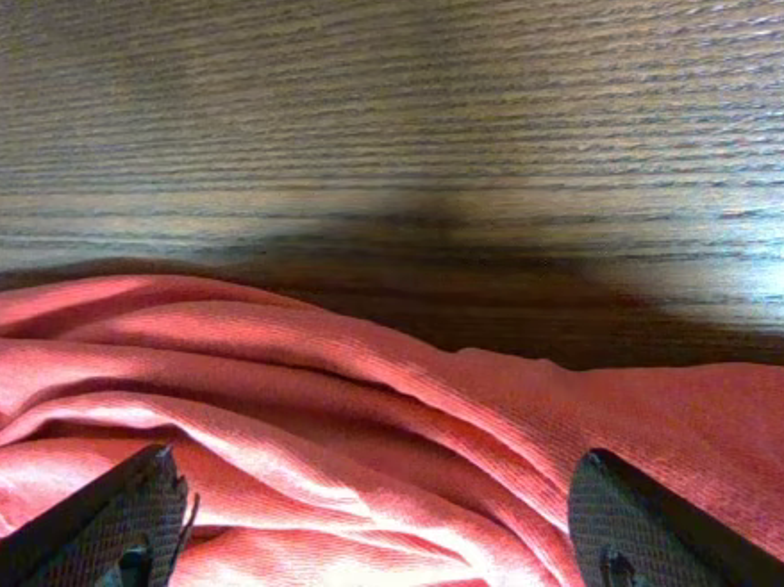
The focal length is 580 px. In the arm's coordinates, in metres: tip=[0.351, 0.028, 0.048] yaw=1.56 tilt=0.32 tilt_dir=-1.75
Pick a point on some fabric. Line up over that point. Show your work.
Fabric: at (377, 452)
Where the gripper would land: (424, 371)
Error right in the picture ≈ -0.010 m
Error up in the picture ≈ -0.022 m
Picture right, in the arm's axes = (cos(yaw), sin(yaw)) = (cos(1.56), sin(1.56)) = (0.011, 1.000)
Picture up, in the arm's axes = (-sin(yaw), cos(yaw)) = (-1.000, 0.011)
Move = error right × picture right + error up × picture up = -0.010 × (0.011, 1.000) + (-0.022) × (-1.000, 0.011) = (0.022, -0.010) m
New position = tip + move = (0.351, 0.028) + (0.022, -0.010) = (0.373, 0.018) m
Distance to move = √(0.022² + (-0.010)²) = 0.024 m
Lined up before moving (within 0.02 m)? 0.024 ≥ 0.02, so no
